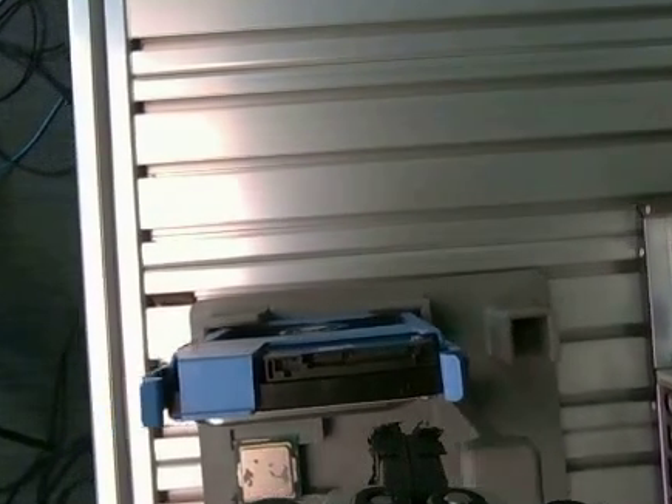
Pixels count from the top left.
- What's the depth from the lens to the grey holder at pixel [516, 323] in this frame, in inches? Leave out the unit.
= 14
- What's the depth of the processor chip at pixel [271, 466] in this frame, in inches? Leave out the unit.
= 14
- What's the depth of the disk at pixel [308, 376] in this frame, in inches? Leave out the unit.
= 9
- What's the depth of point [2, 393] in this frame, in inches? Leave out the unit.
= 48
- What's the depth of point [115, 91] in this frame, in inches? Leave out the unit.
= 15
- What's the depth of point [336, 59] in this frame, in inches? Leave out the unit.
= 15
